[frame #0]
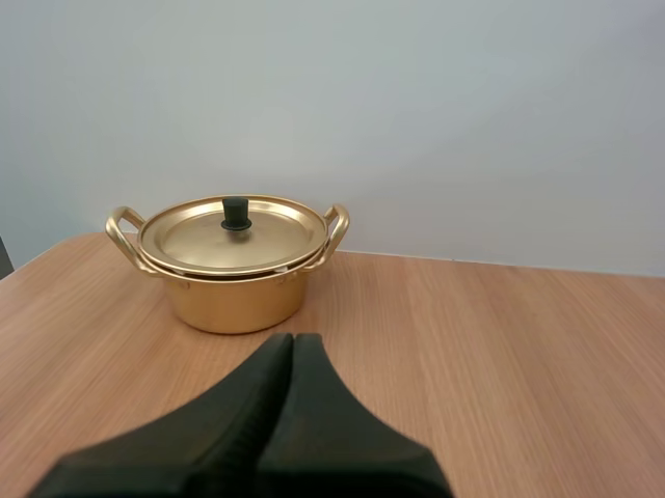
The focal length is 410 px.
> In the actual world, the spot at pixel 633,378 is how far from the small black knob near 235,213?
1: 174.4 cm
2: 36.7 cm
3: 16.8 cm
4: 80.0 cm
2
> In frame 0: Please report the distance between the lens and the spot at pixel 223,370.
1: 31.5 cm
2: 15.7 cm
1
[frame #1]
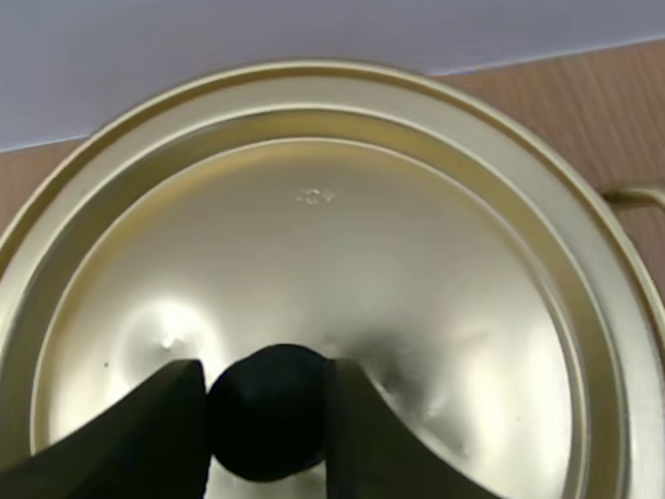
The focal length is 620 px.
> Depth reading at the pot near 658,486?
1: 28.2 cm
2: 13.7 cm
2
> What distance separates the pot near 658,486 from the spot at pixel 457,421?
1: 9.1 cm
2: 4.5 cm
2
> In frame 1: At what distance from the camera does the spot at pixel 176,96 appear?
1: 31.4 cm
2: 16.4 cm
2
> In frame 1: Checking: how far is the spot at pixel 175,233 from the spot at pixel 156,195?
1.2 cm
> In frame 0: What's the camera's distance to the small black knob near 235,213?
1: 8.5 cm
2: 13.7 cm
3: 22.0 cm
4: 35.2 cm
4
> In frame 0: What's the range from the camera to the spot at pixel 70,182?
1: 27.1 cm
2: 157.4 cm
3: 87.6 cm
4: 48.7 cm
4
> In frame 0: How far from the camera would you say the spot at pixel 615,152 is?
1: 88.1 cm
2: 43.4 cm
2
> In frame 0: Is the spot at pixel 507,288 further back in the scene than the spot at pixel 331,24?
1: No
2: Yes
2
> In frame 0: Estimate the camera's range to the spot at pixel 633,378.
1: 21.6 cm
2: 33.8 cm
2
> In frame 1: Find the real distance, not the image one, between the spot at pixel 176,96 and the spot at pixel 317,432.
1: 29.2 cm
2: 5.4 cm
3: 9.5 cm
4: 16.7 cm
3
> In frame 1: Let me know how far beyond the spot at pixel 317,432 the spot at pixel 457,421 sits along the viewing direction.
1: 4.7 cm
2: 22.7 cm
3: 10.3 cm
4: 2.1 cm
4
